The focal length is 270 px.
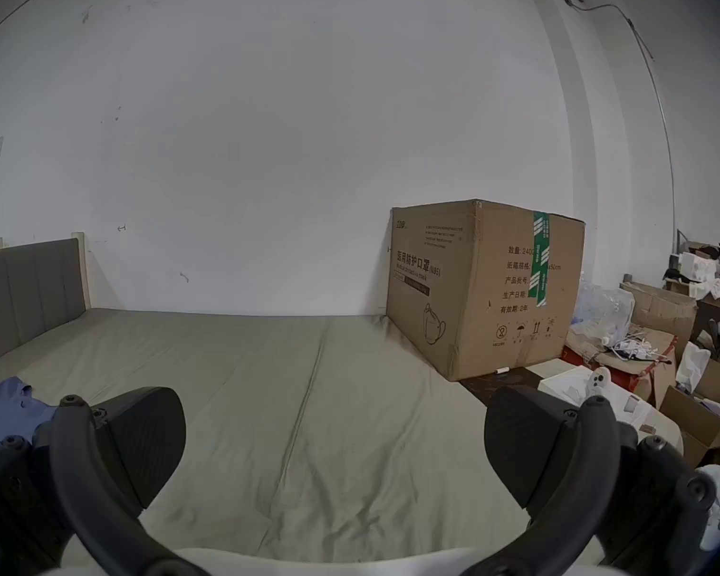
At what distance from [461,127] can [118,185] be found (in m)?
1.681

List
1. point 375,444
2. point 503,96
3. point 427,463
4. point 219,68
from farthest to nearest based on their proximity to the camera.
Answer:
point 503,96 → point 219,68 → point 375,444 → point 427,463

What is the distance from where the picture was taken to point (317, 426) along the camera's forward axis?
1.671 feet

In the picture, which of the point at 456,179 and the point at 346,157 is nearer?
the point at 346,157

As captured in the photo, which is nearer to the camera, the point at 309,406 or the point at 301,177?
the point at 309,406

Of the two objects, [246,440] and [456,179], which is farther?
[456,179]

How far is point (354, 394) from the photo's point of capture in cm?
63.6

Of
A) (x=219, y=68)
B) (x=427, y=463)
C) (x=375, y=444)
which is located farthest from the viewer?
(x=219, y=68)

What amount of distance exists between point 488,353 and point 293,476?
606 mm

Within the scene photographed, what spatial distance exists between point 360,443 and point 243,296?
855 mm

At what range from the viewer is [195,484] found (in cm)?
30.4

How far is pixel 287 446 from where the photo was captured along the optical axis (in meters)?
0.440

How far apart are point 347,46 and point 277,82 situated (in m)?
0.384

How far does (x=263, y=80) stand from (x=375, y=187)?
70.8 centimetres

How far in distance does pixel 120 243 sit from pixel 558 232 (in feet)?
5.693

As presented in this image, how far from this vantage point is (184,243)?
0.983 meters

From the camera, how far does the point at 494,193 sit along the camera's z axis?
1.253 metres

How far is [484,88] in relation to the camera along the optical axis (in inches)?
42.78

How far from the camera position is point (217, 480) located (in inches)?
12.94

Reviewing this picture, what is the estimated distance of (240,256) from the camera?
3.491 feet

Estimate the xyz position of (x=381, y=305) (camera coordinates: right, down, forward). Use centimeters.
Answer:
(10.2, 8.2, 127.4)

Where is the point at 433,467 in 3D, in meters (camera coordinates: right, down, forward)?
(0.139, 0.325, 0.412)

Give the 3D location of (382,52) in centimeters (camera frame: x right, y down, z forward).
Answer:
(14.2, -111.0, 95.1)
